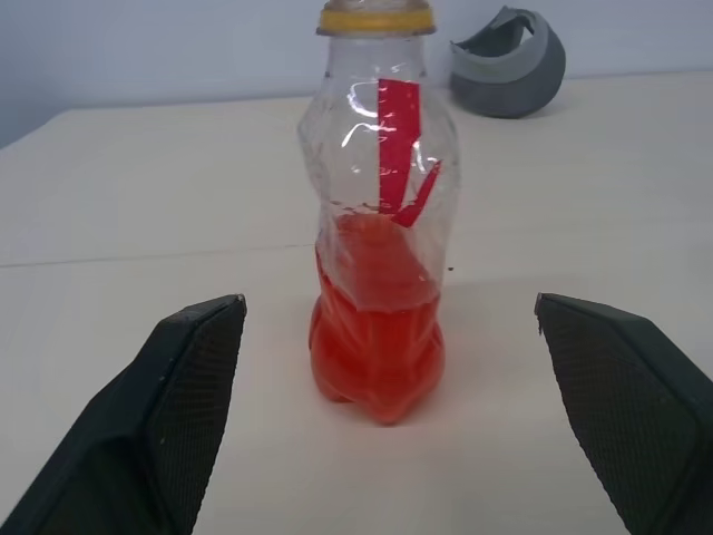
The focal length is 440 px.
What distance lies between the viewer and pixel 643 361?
0.219 ft

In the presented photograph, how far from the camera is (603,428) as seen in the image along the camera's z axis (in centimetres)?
7.6

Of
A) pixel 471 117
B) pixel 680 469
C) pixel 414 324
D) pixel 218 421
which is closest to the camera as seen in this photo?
pixel 680 469

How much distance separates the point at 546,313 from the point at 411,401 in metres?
0.086

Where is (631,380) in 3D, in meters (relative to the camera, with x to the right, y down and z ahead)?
(0.044, 0.018, 0.069)

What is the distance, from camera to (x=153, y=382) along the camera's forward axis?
0.063 meters

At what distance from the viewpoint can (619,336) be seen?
7.2cm

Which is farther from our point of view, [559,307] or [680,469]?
[559,307]

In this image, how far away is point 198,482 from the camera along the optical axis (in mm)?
72

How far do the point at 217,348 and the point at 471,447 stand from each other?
0.377ft

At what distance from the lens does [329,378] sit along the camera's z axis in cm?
17.3

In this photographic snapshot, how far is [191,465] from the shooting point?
6.9cm

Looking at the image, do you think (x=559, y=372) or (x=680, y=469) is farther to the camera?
(x=559, y=372)

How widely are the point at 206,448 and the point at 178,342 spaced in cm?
2.0

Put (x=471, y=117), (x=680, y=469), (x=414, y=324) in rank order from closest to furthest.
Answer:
(x=680, y=469) < (x=414, y=324) < (x=471, y=117)

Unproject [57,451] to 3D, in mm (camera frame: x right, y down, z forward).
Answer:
(-39, 24, 57)

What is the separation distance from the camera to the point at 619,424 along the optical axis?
0.072 metres

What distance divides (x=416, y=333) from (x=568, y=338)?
0.072 meters

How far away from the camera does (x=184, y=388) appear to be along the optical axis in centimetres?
6.8

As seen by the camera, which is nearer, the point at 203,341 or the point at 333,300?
the point at 203,341

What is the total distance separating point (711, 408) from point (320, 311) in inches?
5.43

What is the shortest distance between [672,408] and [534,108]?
467 mm

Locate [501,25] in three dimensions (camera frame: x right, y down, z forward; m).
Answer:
(0.162, -0.273, 0.484)
